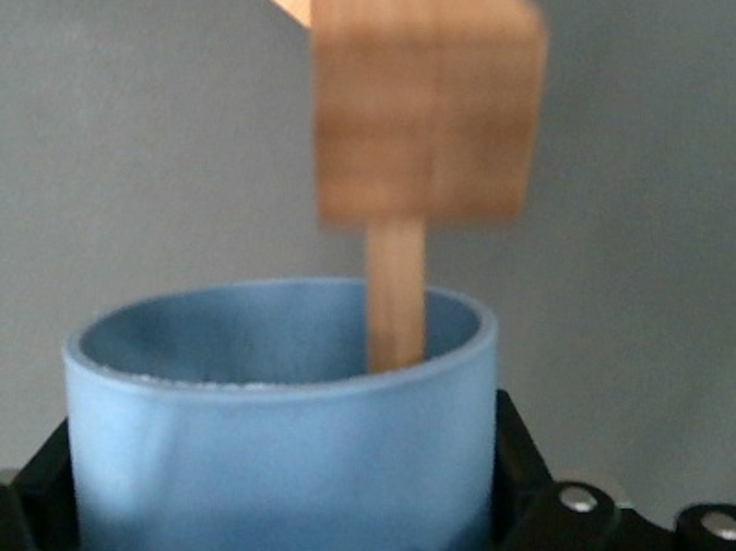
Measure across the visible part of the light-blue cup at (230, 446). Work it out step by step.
Actual size: about 6.8 cm
Edge pixels: (71, 446), (492, 446)
Size in pixels = 492 - 71 = 421 px
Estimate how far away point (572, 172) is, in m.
0.480
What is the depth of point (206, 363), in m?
0.159
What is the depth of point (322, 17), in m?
0.079
